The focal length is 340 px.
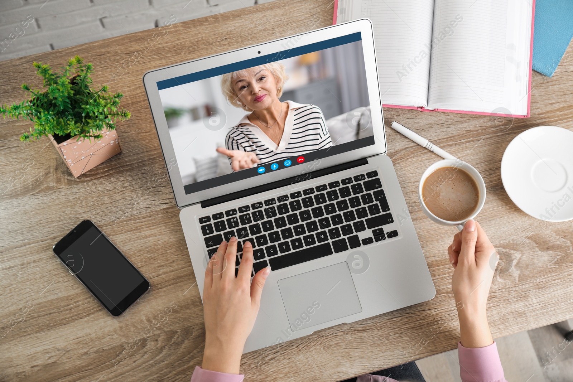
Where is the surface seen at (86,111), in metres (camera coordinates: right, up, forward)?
(-0.36, 0.14, 0.62)

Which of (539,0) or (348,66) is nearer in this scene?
(348,66)

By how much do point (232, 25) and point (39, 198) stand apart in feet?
1.98

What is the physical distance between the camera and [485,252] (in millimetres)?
683

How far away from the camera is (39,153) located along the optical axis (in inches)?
31.4

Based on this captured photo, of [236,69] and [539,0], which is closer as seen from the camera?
[236,69]

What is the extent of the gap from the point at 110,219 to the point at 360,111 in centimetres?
60

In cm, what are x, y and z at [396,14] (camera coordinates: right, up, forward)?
(25, 41, 79)

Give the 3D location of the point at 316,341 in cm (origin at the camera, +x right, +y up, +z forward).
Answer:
(6, -31, 70)

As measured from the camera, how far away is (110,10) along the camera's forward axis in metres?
1.57

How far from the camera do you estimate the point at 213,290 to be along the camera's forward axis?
70cm

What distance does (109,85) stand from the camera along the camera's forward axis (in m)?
0.82

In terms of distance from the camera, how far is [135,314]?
0.72m

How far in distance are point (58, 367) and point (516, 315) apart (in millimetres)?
951

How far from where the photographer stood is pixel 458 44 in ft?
2.54

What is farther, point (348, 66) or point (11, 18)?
point (11, 18)

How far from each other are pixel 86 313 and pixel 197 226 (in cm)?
30

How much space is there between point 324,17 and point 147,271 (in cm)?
73

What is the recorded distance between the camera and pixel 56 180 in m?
0.78

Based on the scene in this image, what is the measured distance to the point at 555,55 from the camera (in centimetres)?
81

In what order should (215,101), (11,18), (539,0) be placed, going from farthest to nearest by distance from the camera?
1. (11,18)
2. (539,0)
3. (215,101)

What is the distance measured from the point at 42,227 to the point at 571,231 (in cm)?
117

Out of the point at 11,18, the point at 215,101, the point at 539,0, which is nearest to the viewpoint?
the point at 215,101
